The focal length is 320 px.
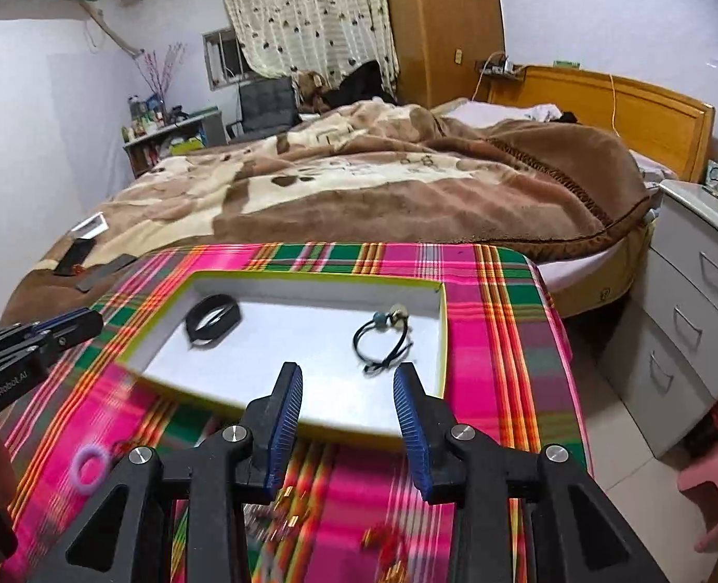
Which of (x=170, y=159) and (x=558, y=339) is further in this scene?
(x=170, y=159)

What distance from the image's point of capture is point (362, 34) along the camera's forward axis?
1953 millimetres

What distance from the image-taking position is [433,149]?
105.0 centimetres

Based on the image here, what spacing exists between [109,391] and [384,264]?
34.1 cm

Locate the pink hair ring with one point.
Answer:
(91,469)

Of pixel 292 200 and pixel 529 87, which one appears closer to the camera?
pixel 292 200

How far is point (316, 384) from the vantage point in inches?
9.62

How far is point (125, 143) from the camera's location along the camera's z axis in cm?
178.1

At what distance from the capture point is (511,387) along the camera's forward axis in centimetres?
22.3

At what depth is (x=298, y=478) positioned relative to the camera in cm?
18.3

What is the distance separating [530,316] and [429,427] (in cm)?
24.9

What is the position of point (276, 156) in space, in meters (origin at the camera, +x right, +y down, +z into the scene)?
(-0.290, -0.485, 1.044)

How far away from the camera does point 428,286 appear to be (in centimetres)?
28.8

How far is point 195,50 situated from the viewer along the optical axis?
1.834m

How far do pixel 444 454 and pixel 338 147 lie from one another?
110.7 centimetres

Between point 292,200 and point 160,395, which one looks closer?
point 160,395

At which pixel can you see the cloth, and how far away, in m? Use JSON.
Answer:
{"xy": [504, 334], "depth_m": 0.268}

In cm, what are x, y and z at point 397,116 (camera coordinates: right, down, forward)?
(17.0, -73.2, 119.2)

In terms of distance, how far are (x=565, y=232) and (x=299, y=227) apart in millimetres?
547
